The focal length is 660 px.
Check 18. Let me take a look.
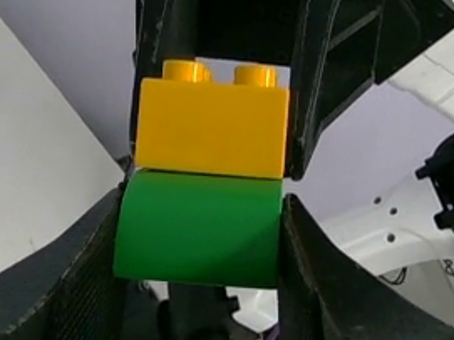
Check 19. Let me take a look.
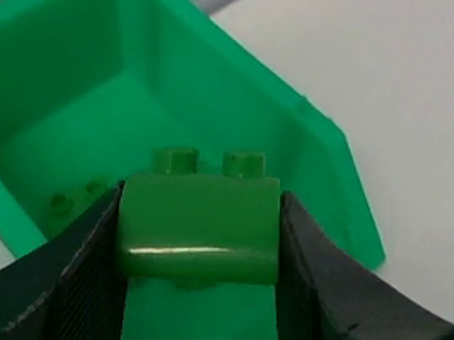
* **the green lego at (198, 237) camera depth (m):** 0.128
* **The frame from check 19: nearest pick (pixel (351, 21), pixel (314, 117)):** pixel (314, 117)
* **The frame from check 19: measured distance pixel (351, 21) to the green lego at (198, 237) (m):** 0.295
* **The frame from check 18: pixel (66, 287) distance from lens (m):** 0.092
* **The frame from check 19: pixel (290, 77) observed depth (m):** 0.366
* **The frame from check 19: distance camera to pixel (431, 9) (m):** 0.402
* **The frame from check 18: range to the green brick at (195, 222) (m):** 0.127
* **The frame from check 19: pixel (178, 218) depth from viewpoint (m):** 0.130
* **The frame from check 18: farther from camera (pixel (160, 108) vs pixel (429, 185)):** pixel (429, 185)
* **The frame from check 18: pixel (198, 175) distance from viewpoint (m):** 0.136
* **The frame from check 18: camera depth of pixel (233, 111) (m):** 0.137
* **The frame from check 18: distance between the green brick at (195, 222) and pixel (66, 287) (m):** 0.039
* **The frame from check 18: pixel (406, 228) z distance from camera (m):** 0.514
